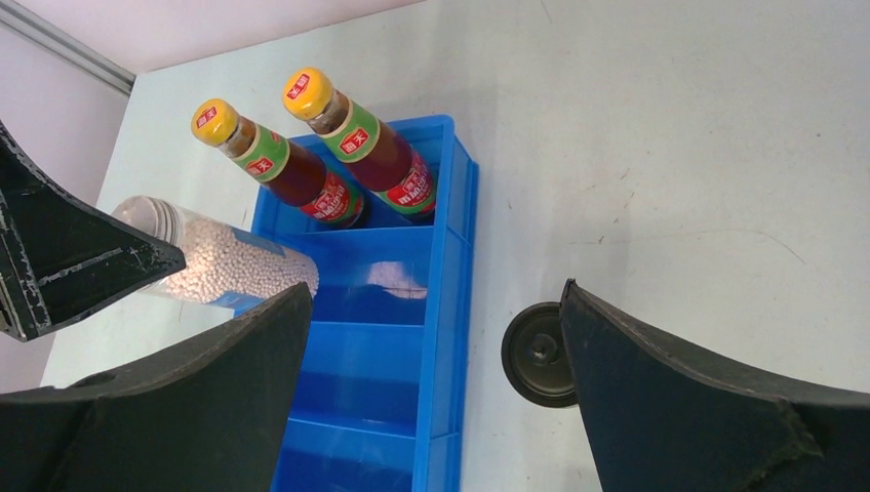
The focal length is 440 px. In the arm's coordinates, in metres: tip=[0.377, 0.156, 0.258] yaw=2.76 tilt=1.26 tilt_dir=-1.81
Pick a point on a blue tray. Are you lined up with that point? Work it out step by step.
Blue tray: pixel (366, 384)
Going straight down, the gripper lands at: (524, 341)
Error right in the picture ≈ -0.173 m
Error up in the picture ≈ -0.019 m
Picture right, in the arm's axes = (cos(yaw), sin(yaw)) = (cos(2.76), sin(2.76)) = (-0.928, 0.372)
Picture up, in the arm's axes = (-sin(yaw), cos(yaw)) = (-0.372, -0.928)
Move = error right · picture right + error up · picture up = -0.173 · (-0.928, 0.372) + (-0.019) · (-0.372, -0.928) = (0.168, -0.047) m
Goal = tip + move = (0.377, 0.156) + (0.168, -0.047) = (0.545, 0.109) m
Length of the move = √(0.168² + (-0.047)²) = 0.174 m
Lined up (within 0.02 m)? 0.174 ≥ 0.02, so no
